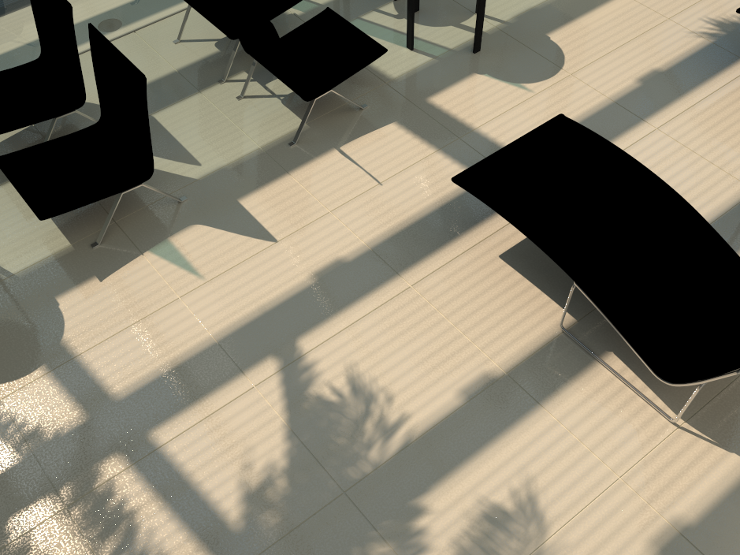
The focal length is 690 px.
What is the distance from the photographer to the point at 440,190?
15.6ft

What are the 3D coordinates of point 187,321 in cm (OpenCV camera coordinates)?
(-107, 26, 408)

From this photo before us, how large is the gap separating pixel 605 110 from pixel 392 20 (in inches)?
76.0

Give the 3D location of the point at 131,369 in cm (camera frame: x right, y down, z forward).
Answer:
(-135, 52, 387)

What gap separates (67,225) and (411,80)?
8.88ft

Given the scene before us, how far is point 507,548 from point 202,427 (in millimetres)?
1705

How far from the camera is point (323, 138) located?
5.14m

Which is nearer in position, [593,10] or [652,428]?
[652,428]

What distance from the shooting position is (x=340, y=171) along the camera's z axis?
491cm

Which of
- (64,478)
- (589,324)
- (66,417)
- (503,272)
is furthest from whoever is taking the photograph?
(503,272)

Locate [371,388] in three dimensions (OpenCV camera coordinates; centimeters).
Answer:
(1, 60, 374)

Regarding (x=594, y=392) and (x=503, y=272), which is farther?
(x=503, y=272)

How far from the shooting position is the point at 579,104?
5.31 meters

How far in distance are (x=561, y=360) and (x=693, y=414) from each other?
0.75 m

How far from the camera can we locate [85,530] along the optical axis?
3.23 m

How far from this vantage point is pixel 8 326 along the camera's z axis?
161 inches

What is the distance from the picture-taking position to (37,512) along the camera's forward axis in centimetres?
331

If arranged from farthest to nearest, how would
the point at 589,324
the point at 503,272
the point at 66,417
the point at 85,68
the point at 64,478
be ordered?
1. the point at 85,68
2. the point at 503,272
3. the point at 589,324
4. the point at 66,417
5. the point at 64,478

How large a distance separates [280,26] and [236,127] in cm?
127

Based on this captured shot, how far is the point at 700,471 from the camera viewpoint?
11.0 feet

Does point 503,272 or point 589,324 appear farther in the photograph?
point 503,272

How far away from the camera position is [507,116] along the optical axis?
17.2 feet

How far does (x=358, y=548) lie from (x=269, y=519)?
464 mm
